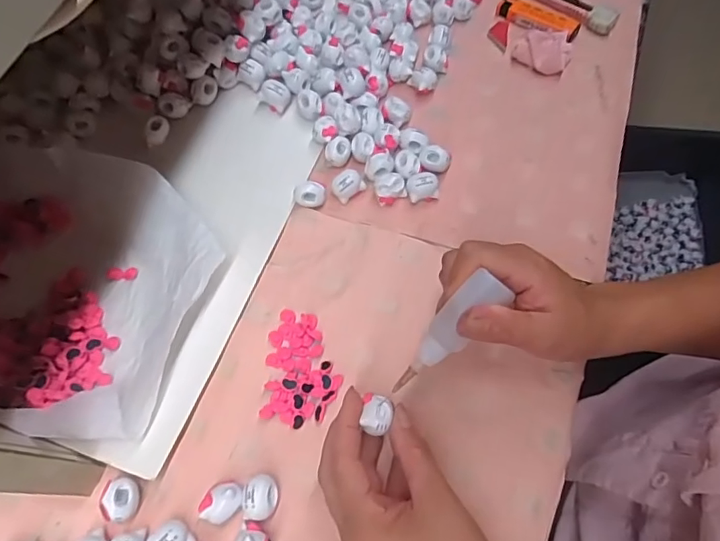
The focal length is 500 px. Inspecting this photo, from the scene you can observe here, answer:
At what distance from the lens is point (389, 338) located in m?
0.37

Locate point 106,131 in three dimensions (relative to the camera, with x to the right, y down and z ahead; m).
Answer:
(-0.226, -0.124, 0.460)

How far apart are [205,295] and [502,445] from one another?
0.23 metres

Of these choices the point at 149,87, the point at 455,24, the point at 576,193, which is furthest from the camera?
the point at 455,24

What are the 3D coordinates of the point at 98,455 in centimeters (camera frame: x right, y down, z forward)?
(-17.0, 12.1, 33.7)

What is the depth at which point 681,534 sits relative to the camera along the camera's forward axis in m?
0.29

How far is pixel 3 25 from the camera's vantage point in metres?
0.21

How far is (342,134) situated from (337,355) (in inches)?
7.55

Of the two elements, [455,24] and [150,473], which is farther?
[455,24]

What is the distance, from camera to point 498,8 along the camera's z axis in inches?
19.48

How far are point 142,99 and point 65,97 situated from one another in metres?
0.07

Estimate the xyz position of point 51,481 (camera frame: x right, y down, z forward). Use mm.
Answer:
(-195, 133, 328)

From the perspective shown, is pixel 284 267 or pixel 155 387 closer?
pixel 155 387

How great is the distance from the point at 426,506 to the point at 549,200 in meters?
0.26

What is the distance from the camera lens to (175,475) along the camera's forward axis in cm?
34.6

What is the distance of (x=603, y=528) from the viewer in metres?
0.36

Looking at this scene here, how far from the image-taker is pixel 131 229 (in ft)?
1.34

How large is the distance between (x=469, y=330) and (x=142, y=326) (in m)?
0.24

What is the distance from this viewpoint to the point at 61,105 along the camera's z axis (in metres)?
0.46

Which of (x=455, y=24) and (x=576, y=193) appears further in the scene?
(x=455, y=24)

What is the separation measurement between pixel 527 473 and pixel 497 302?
124mm

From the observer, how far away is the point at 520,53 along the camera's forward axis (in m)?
0.47

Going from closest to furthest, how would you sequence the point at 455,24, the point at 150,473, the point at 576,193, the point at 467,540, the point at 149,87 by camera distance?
the point at 467,540, the point at 150,473, the point at 576,193, the point at 149,87, the point at 455,24
